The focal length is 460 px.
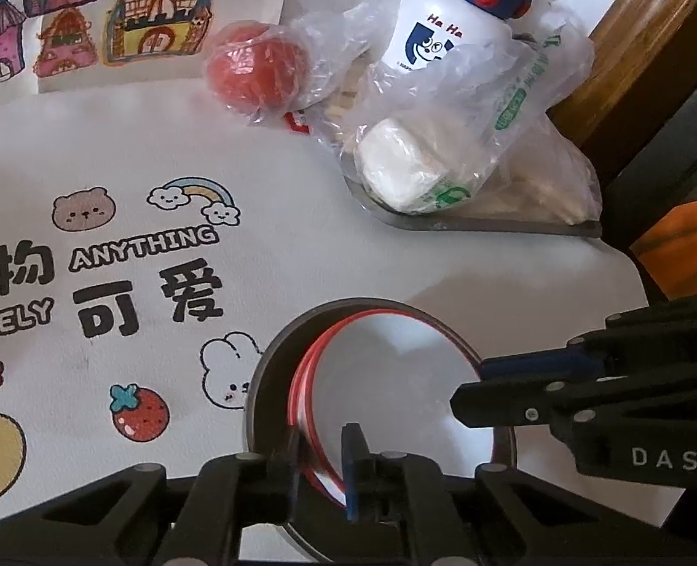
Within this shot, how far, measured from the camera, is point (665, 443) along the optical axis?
0.302ft

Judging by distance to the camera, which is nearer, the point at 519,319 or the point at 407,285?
the point at 407,285

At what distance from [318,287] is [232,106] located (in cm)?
16.3

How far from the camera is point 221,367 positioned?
218mm

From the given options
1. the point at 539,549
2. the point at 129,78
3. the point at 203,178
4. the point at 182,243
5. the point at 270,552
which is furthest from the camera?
the point at 129,78

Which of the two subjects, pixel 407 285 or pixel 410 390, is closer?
pixel 410 390

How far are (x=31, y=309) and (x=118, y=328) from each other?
4.9 cm

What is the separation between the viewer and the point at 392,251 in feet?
1.023

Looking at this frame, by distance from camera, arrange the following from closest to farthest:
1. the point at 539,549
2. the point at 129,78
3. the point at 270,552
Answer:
1. the point at 539,549
2. the point at 270,552
3. the point at 129,78

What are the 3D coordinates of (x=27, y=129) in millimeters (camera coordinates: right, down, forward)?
(-220, -113, 250)

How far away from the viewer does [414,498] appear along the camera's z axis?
8.2 centimetres

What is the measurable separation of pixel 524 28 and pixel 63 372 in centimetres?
54.2

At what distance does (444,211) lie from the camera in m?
0.331

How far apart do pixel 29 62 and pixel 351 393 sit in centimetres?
32.3

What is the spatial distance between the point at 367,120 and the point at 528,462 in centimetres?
24.7

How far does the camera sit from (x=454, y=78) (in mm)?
297

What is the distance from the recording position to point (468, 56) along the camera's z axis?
0.294 metres

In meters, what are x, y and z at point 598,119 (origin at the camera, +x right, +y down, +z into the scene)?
(0.299, -0.201, 0.467)

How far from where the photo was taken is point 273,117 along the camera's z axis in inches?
12.96

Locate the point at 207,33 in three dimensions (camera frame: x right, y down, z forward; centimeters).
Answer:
(-10.8, -20.2, 31.5)

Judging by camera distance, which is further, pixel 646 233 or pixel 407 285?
pixel 646 233

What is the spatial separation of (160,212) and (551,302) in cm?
30.1

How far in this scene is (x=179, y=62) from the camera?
323 millimetres
